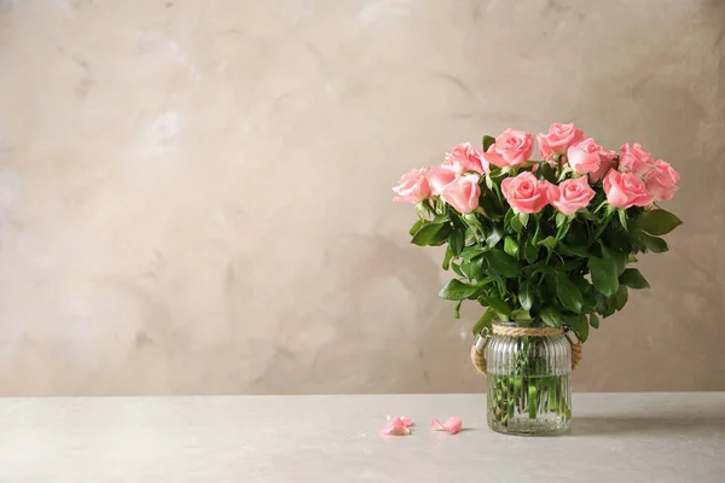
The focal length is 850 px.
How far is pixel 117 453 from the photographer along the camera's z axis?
1.32 m

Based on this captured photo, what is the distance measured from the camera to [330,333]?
1.91 metres

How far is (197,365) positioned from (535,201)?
97 cm

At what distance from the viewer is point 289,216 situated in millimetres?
1900

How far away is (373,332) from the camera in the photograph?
191cm

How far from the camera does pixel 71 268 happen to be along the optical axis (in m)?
1.91

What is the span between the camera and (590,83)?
188 cm

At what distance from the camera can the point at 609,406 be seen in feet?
5.32

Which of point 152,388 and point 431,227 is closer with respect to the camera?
point 431,227

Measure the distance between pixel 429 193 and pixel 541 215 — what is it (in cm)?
19

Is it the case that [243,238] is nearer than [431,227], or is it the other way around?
[431,227]

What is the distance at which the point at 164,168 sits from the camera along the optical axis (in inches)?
74.7

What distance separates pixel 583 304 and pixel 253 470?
0.56 metres

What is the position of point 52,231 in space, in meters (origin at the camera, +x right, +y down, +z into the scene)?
(-0.69, -0.02, 1.90)

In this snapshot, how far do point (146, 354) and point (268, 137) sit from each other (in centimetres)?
56

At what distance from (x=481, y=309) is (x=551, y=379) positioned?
1.78 ft

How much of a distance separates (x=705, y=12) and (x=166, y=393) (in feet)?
4.82

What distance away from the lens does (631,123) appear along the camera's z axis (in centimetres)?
188

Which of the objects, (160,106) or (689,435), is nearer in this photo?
(689,435)

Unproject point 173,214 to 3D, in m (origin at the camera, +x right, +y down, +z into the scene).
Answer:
(-0.42, -0.06, 1.90)

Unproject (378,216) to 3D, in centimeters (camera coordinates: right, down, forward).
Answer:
(4, -6, 190)
